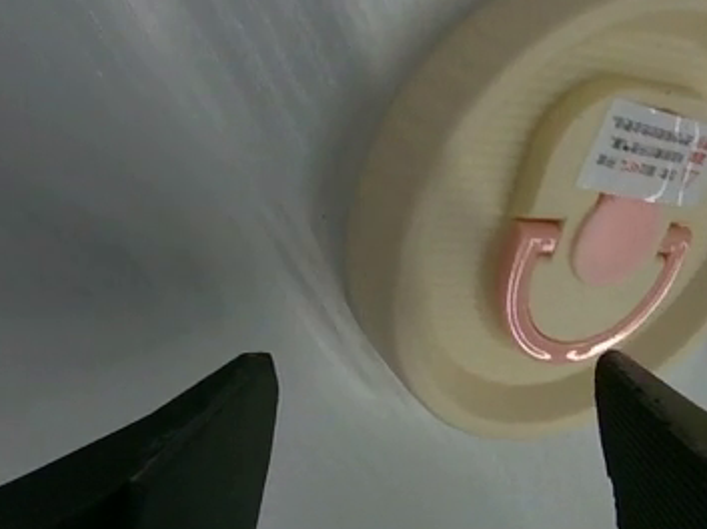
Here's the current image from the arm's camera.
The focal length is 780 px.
Query: How much distance separates the camera from the surface at column 573, row 7? Reply in plain English.
Result: The z-distance from the camera to the surface at column 573, row 7 is 5.5 inches.
Query: Can you tell me whether the surface at column 51, row 475 or the surface at column 233, row 345 is closer to the camera? Reply in plain English.
Result: In this photo, of the surface at column 51, row 475 and the surface at column 233, row 345, the one closer to the camera is the surface at column 51, row 475.
Query: What distance separates the surface at column 677, row 9 from the camera? Reply in plain English.
Result: From where the picture was taken, the surface at column 677, row 9 is about 5.9 inches away.
Query: Using depth, how far is the surface at column 573, row 7 from the surface at column 9, row 35? Reply in plain English.
Result: The segment joining the surface at column 573, row 7 and the surface at column 9, row 35 has a length of 3.7 inches.
Query: Checking: how far is the surface at column 287, row 95 from my camera right now? Reply in plain English.
Result: From where the picture was taken, the surface at column 287, row 95 is about 5.7 inches away.
